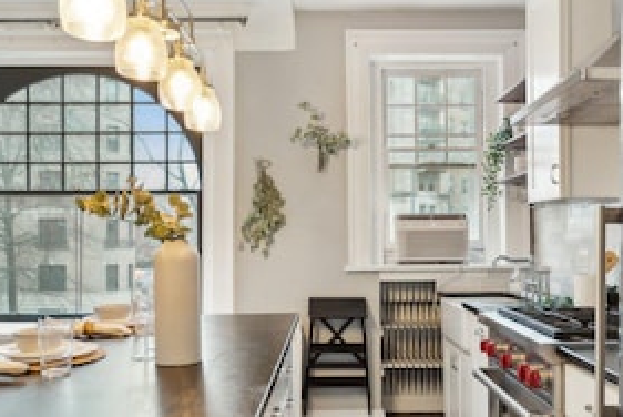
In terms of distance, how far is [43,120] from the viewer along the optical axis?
13.6ft

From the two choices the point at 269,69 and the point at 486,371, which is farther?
the point at 269,69

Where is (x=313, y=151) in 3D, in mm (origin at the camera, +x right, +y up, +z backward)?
(27, 354, -3886)

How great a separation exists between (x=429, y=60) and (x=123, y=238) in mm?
2374

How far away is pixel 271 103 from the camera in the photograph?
12.9ft

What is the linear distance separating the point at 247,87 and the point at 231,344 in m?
2.44

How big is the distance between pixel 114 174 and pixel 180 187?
17.8 inches

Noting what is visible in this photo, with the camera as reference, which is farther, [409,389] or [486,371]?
[409,389]

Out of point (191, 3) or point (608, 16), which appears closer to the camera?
point (608, 16)

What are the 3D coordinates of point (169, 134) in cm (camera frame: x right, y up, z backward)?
(-95, 48, -407)

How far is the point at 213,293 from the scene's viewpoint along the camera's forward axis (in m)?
3.74

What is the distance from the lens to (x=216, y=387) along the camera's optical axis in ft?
4.27

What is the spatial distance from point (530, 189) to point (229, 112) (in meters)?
1.93

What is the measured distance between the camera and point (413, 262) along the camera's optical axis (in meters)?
3.73

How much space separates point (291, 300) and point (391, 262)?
2.31 ft

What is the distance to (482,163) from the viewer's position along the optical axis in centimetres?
387

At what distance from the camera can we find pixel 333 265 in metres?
3.84

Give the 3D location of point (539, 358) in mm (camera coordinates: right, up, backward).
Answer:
(764, -502, -1874)

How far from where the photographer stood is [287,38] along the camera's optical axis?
3.92 metres

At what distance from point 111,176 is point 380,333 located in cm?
209

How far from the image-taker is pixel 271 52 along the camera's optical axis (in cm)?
395
